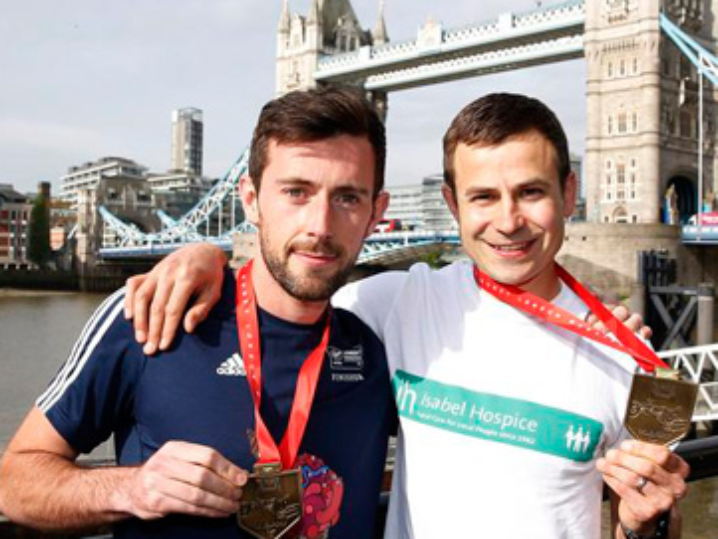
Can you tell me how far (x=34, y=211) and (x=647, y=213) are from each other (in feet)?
159

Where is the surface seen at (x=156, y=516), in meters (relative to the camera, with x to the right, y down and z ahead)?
(-0.28, 0.34, 1.33)

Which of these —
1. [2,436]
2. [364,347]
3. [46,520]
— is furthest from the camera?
[2,436]

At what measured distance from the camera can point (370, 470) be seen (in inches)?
60.8

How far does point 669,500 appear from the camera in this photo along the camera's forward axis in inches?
55.5

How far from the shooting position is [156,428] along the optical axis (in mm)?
1453

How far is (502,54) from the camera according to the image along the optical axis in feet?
146

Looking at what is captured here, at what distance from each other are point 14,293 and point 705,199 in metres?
39.0

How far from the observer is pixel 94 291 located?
6293 centimetres

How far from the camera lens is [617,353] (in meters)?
1.62

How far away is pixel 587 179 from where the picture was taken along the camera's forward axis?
4164 centimetres

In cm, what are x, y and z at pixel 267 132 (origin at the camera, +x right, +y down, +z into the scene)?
(-16, -24, 165)

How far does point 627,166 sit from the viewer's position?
4025 cm

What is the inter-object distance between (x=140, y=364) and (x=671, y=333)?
58.0 feet

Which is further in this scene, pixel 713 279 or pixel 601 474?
pixel 713 279

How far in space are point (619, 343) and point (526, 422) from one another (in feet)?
0.69

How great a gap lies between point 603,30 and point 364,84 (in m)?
15.6

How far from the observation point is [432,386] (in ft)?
5.28

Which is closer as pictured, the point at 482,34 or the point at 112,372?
the point at 112,372

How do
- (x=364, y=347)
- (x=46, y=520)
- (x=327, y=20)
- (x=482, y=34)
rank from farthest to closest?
1. (x=327, y=20)
2. (x=482, y=34)
3. (x=364, y=347)
4. (x=46, y=520)

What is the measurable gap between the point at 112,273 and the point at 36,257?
763 centimetres

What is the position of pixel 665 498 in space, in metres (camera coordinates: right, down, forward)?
(0.46, 0.35, 1.41)

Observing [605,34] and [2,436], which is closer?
[2,436]
